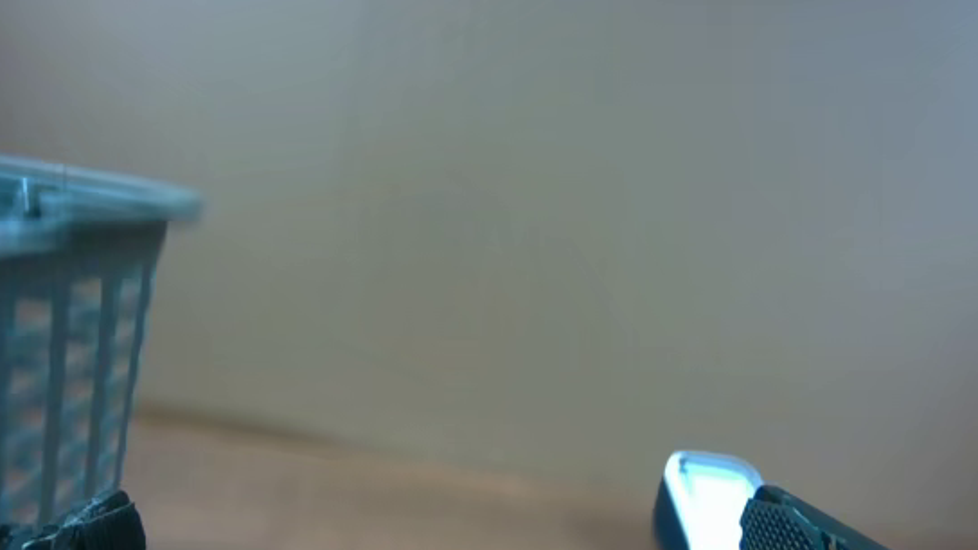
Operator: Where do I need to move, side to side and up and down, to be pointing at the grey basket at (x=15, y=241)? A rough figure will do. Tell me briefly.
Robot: That's 15 cm to the left and 0 cm up.
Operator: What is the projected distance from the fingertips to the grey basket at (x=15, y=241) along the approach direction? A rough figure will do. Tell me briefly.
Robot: It's 13 cm.
